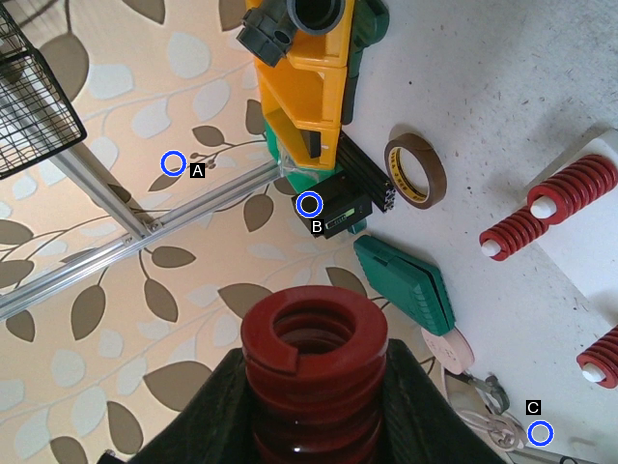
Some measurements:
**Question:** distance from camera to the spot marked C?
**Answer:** 54.2 centimetres.

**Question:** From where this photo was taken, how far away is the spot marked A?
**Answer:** 71.4 centimetres.

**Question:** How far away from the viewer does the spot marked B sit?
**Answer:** 65.3 centimetres.

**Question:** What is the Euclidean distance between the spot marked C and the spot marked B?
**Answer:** 49.2 centimetres.

